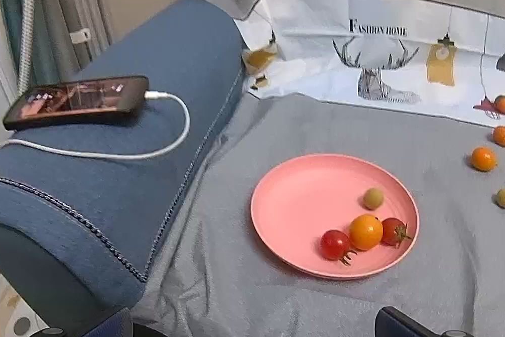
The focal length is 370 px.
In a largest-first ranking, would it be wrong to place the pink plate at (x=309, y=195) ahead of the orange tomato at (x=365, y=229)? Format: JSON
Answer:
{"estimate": "no"}
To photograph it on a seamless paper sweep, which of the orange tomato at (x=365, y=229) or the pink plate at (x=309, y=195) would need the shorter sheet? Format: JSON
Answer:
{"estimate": "the orange tomato"}
